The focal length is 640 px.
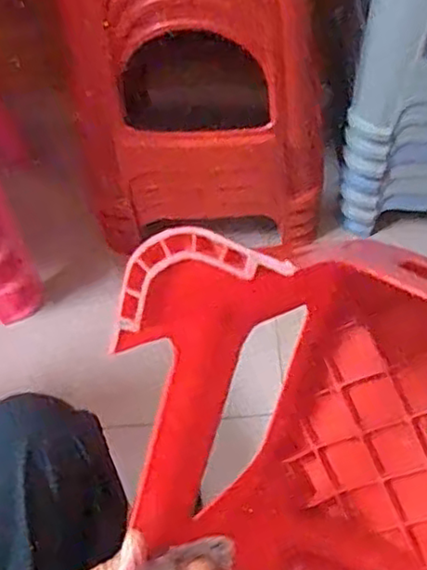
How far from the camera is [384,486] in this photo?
19.95 inches

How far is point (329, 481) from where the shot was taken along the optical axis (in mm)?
525

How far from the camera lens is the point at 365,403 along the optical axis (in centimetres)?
50.1

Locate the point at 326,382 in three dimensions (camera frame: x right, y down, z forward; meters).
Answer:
(0.091, 0.079, 0.506)

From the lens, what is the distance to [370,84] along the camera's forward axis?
85.3 cm

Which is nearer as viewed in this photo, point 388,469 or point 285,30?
point 388,469

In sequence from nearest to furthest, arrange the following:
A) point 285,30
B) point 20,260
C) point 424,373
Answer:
point 424,373 → point 285,30 → point 20,260

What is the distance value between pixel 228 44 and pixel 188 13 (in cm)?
6.1

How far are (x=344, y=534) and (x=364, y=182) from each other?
58.5 cm

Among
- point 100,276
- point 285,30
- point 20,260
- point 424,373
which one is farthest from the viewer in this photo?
point 100,276

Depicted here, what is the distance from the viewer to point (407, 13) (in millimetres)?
778

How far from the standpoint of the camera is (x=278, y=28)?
32.01 inches

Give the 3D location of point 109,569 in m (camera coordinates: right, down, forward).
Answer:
(-0.058, 0.162, 0.365)

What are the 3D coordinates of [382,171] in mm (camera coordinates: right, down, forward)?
(250, -165, 938)

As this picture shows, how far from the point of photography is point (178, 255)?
25.1cm

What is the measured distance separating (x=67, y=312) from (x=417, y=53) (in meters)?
0.609

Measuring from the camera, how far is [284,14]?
2.637 ft

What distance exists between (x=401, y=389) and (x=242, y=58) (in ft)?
1.687

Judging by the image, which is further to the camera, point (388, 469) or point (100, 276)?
point (100, 276)

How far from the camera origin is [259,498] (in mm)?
541

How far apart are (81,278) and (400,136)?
0.509 meters

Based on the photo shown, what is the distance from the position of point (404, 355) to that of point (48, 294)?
66.4 centimetres
